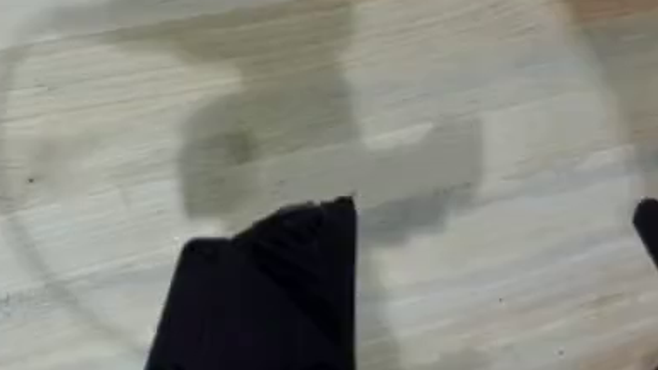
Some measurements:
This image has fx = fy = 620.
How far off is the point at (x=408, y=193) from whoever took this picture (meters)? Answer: Around 0.416m.
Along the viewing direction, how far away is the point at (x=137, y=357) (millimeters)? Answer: It's 404mm away.
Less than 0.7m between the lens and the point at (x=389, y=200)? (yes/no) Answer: yes
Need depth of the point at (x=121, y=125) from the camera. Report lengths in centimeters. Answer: Approximately 37.5cm.
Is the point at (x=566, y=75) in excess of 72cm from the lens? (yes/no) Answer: no
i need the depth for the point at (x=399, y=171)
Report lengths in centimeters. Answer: 41.2cm, roughly.
